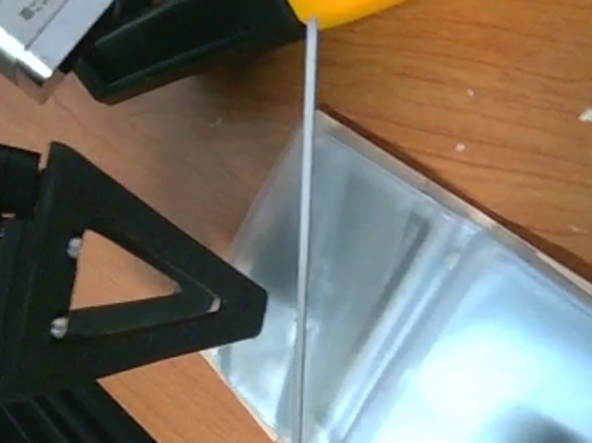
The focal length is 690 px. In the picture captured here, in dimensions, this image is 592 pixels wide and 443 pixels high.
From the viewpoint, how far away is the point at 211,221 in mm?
283

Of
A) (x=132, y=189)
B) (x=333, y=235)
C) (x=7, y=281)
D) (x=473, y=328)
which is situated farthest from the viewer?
(x=132, y=189)

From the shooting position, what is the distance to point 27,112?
1.356 feet

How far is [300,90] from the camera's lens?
0.260 metres

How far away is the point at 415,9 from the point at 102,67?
0.130 m

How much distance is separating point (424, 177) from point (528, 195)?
34 mm

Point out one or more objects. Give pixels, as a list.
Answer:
- credit cards (302, 253)

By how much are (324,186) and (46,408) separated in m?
0.213

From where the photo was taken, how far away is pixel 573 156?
0.186 m

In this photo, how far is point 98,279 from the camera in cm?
33.5

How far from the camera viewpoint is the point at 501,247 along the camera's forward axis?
0.191 m

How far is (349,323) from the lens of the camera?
223mm

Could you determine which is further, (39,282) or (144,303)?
(144,303)

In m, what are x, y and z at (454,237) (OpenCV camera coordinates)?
(0.046, 0.005, 0.202)

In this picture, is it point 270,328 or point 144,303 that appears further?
point 270,328

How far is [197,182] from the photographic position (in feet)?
0.962

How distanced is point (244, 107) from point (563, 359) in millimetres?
162

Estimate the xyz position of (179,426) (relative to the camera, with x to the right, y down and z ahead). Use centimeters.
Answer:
(-4.8, 8.5, 27.7)
